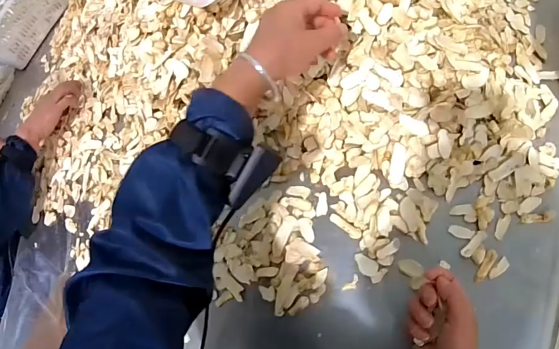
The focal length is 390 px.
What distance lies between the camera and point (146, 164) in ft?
1.104

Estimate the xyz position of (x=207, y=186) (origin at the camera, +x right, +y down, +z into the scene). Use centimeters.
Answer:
(-6.6, 1.2, 35.3)

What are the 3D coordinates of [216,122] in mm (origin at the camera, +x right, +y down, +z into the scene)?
(-58, -48, 349)

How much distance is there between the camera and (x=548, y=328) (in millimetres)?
376

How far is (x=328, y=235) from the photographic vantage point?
1.658ft

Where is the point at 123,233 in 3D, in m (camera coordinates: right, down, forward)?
(-0.133, 0.052, 0.310)

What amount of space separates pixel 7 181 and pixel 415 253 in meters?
0.735

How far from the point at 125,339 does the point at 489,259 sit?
41.3cm

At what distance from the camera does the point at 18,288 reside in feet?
2.348

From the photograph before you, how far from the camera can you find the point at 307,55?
1.219 feet

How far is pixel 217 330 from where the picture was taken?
0.506 meters

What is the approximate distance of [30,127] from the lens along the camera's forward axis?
0.680 metres

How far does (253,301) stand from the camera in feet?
1.650

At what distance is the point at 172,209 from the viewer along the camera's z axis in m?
0.334
